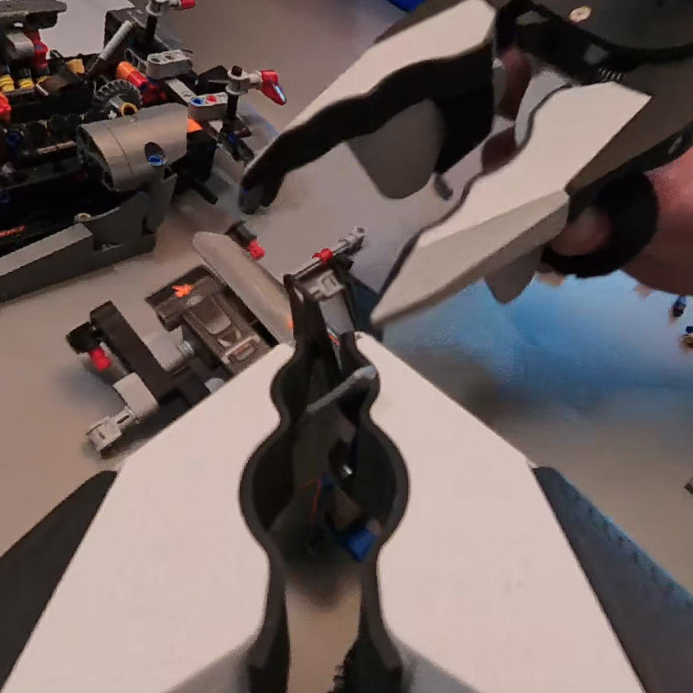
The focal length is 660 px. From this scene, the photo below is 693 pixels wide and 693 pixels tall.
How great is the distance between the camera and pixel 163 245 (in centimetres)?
28.3

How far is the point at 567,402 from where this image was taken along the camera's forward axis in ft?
0.98

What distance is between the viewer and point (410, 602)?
0.07 meters

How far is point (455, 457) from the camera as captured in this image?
0.10m

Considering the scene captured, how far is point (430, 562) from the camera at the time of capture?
0.255 ft

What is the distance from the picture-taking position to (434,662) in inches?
2.57

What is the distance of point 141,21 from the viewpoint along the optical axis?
0.33m

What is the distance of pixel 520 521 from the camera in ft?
0.28

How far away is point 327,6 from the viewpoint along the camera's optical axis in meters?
0.53

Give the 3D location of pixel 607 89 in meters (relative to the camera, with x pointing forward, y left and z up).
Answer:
(0.208, -0.077, 0.075)
